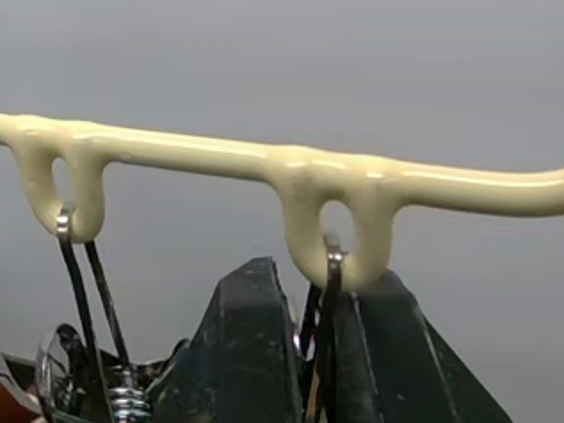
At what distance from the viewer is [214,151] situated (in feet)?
0.289

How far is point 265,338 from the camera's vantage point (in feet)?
0.249

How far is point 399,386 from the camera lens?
7.1 cm

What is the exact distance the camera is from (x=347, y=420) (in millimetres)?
75

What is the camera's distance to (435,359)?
74 mm

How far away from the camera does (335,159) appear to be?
0.272ft

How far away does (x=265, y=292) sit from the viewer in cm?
8.2

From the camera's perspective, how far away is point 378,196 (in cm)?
8.1

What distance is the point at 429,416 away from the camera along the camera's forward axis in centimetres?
6.8
